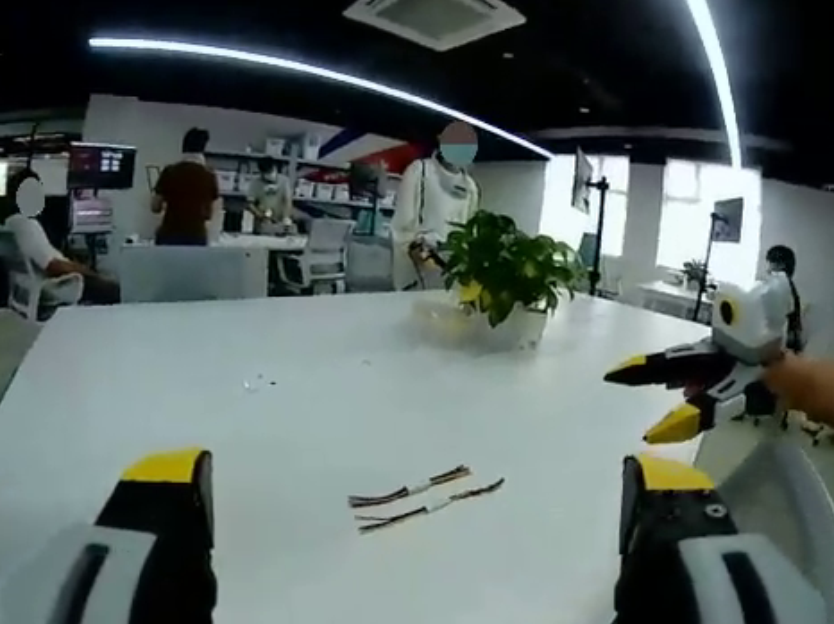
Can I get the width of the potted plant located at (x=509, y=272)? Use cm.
21.4 cm
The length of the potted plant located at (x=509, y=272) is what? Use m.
0.321 m
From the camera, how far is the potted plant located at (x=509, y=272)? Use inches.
34.0 in
